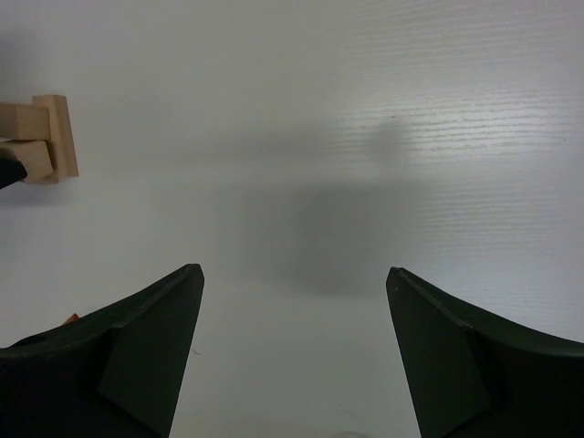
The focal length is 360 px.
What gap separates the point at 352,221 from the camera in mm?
293

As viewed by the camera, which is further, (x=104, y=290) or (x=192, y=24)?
(x=104, y=290)

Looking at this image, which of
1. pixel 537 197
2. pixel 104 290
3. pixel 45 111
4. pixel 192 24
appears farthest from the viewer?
pixel 104 290

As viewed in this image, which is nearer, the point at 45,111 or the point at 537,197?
the point at 537,197

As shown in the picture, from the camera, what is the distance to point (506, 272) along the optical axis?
27.3 centimetres

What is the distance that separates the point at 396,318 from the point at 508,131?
0.191 m

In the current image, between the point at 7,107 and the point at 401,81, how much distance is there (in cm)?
32.1

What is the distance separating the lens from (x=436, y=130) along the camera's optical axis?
0.264 m

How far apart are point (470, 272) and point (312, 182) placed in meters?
0.143

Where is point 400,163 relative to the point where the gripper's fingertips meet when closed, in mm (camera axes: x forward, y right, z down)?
(126, 81, -67)

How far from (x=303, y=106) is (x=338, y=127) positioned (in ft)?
0.108

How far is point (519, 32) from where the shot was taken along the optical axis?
0.239 m

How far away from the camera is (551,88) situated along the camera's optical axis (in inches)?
9.50

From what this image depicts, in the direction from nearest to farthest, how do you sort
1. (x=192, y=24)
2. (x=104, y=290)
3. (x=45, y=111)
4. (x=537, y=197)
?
1. (x=537, y=197)
2. (x=192, y=24)
3. (x=45, y=111)
4. (x=104, y=290)

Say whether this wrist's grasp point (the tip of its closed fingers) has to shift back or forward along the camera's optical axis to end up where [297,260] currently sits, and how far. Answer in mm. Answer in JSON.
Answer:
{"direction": "forward", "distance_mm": 162}

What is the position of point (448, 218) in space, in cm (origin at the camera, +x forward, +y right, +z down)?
(27.5, 11.5, -0.4)

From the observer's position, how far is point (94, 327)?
0.083 m

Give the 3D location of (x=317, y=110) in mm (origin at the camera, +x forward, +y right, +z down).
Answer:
(281, 14, -88)

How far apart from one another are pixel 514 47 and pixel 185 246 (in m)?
0.303

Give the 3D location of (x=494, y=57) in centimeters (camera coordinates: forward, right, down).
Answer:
(24.5, 13.5, -11.4)

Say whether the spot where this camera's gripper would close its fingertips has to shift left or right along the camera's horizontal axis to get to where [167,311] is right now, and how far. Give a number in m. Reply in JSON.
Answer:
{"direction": "left", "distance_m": 0.037}

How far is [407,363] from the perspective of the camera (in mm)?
122

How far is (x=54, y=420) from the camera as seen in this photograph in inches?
2.43

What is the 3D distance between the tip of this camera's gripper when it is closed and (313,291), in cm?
17.1

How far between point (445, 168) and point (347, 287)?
12.4cm

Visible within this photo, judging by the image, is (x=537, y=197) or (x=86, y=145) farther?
(x=86, y=145)

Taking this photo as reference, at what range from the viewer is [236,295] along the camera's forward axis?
1.092ft
